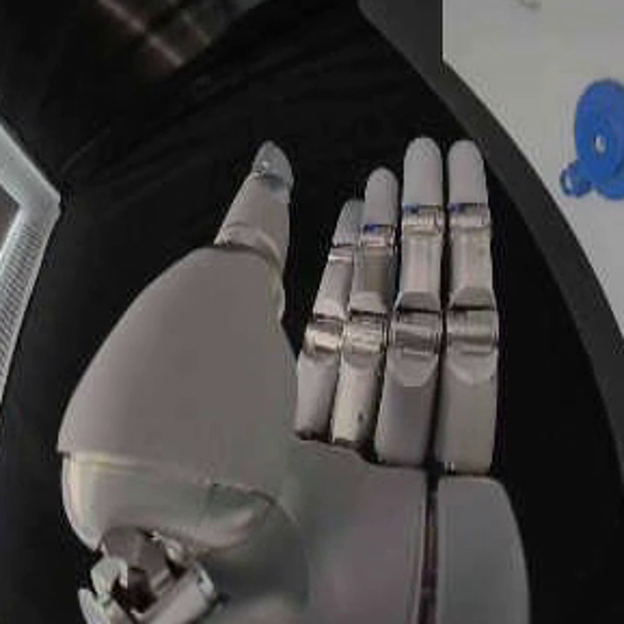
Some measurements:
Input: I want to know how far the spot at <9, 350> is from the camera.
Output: Estimated at 100.7 cm.
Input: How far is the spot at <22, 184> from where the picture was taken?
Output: Roughly 106.0 cm.
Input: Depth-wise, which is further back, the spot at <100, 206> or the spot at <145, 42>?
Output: The spot at <100, 206> lies farther out.
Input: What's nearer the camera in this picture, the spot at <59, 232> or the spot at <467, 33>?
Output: The spot at <467, 33> is closest.
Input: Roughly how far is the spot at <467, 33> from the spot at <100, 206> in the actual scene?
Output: Around 160.0 cm.
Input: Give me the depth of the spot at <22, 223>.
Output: 107.5 cm from the camera.
